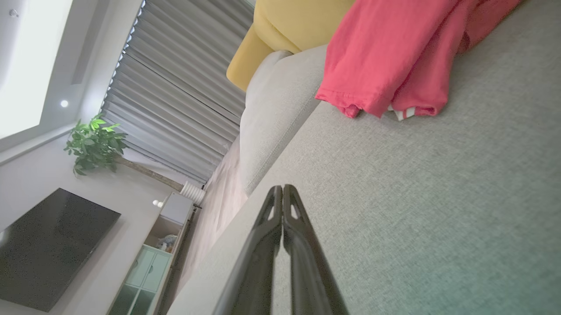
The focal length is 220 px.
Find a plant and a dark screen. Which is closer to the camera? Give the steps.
Plant: pixel (94, 141), depth ≈ 270.8 cm
Dark screen: pixel (52, 248), depth ≈ 185.9 cm
Comparison: 185.9 < 270.8
Closer to the camera: dark screen
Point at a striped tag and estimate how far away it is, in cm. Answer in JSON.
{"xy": [399, 113], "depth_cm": 18.6}
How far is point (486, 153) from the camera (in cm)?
12.3
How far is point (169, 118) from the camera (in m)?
3.512
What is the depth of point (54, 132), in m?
2.847
